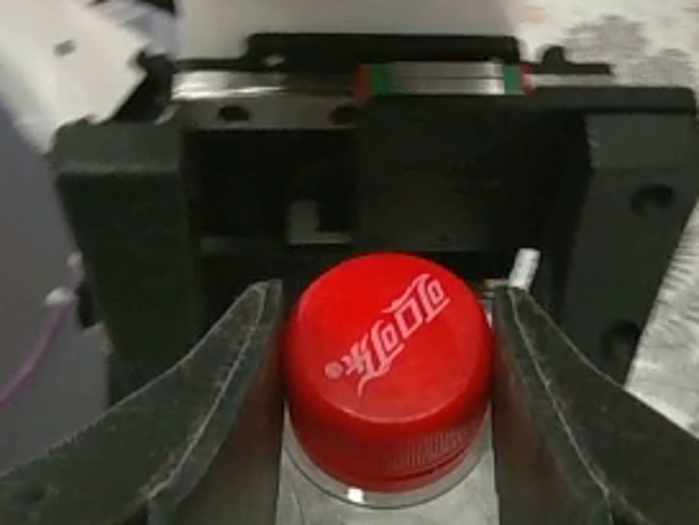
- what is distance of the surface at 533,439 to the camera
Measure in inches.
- 3.9 in
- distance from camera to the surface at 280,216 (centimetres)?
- 21.2 cm
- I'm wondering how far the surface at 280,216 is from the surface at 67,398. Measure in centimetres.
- 42.4 cm
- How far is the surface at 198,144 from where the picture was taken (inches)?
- 7.4 in
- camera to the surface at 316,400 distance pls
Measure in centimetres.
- 13.2 cm
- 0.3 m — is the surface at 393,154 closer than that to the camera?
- Yes
